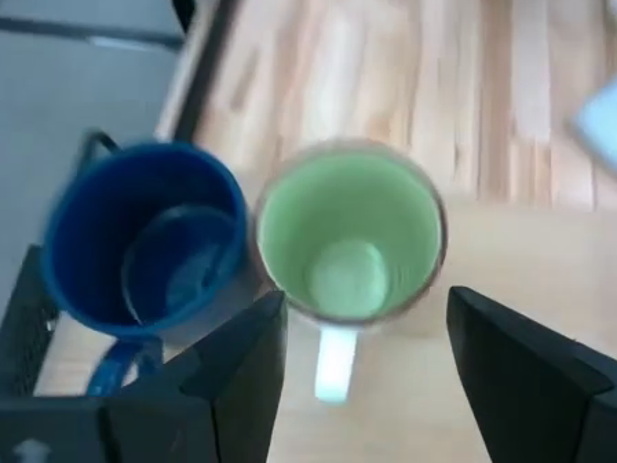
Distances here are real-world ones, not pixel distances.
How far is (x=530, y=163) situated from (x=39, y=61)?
5.299 feet

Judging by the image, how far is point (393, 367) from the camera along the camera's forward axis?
0.277 m

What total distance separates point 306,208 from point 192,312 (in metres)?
0.076

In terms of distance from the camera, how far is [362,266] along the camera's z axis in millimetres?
298

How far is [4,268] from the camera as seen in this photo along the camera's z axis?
1.255 meters

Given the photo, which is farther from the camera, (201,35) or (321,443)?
(201,35)

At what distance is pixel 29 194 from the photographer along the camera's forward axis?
1.333 m

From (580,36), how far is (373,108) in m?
0.277

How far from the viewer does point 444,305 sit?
0.289m

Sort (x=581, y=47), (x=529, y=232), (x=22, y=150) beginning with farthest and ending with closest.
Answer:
1. (x=22, y=150)
2. (x=581, y=47)
3. (x=529, y=232)

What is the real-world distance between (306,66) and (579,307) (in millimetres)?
411

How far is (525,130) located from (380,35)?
21.4 centimetres

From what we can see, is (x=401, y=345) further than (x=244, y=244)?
Yes

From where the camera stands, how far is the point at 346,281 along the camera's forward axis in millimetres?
297

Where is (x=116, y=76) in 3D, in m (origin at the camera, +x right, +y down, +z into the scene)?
(-0.622, -0.503, 1.462)

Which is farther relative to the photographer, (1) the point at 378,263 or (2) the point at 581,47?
(2) the point at 581,47

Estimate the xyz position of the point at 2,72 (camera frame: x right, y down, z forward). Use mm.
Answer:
(-1017, -529, 1504)

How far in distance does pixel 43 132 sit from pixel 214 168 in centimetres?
142.9

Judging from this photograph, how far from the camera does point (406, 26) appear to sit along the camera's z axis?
22.11 inches

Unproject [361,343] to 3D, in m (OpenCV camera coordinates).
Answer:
(0.034, 0.071, 0.283)

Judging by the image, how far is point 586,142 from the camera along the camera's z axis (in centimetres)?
48.7

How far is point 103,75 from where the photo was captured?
1468 millimetres

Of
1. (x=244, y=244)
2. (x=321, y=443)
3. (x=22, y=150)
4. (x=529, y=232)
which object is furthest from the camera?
(x=22, y=150)
